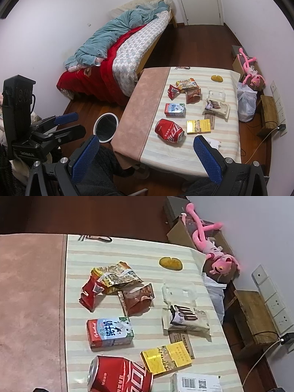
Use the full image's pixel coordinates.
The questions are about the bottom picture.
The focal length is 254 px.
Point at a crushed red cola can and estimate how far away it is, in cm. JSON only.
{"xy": [120, 378], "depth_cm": 43.3}
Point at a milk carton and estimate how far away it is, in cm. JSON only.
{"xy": [109, 331], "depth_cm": 49.0}
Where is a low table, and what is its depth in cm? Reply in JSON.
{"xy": [20, 324], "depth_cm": 45.9}
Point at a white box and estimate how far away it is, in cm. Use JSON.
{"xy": [196, 386], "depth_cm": 50.6}
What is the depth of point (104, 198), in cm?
155.4
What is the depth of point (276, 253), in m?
1.07
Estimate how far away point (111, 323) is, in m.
0.50
